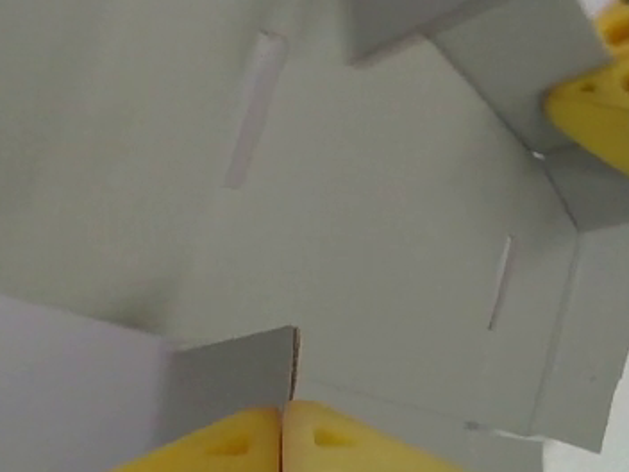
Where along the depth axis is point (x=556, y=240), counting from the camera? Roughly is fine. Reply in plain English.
Depth: 287mm.

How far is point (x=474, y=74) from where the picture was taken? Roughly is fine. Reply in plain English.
Close to 217mm.

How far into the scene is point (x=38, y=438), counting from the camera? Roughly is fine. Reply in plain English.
Estimated at 207mm.

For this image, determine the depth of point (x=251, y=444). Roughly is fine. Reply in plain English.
81mm or so.

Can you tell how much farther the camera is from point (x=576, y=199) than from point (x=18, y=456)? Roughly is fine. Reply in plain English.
It's 76mm farther away.

